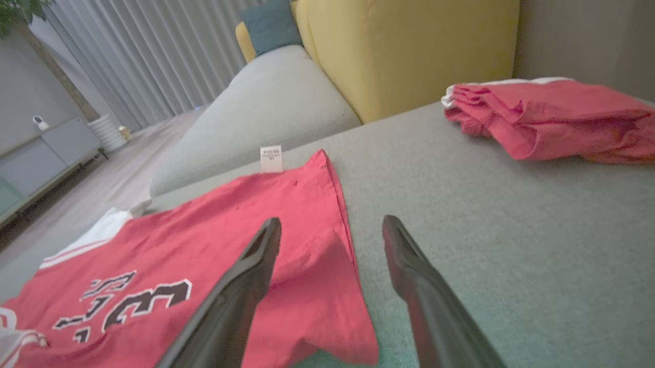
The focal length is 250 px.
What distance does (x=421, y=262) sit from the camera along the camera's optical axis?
0.082 meters

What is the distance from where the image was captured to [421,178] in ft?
0.790

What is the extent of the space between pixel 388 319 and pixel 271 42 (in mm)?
2717

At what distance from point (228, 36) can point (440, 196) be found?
3758mm

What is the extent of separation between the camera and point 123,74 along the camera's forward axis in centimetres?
309.4

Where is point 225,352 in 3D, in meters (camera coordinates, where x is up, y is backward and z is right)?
(-0.036, -0.061, -0.025)

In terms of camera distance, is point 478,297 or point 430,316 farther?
point 478,297

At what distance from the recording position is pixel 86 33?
2769 mm

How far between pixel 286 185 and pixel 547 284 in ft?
0.771

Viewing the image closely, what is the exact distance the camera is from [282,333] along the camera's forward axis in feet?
0.482

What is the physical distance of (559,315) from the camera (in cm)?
13.1

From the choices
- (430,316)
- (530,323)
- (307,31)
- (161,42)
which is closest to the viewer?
(430,316)

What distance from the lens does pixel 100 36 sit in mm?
2817

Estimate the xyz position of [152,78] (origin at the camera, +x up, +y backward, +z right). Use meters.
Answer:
(1.623, -3.171, -2.263)

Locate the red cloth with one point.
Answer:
(286,245)

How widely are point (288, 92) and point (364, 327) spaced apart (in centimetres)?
76.9

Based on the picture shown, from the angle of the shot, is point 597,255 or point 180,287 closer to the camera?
point 597,255

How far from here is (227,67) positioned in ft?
10.656
